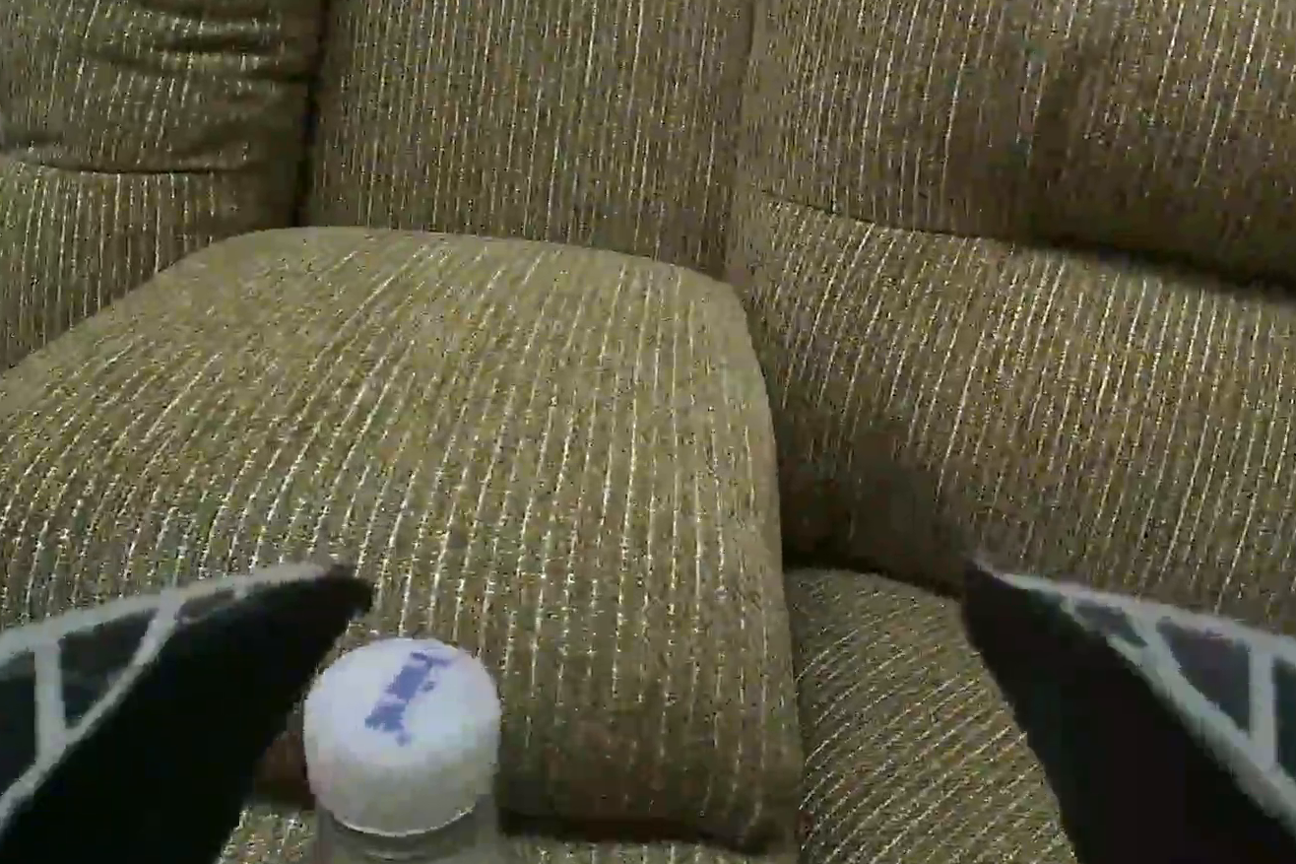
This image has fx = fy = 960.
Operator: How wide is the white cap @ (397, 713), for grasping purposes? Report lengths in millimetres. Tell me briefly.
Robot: Roughly 34mm.
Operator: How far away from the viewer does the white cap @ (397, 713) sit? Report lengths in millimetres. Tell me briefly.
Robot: Close to 162mm.
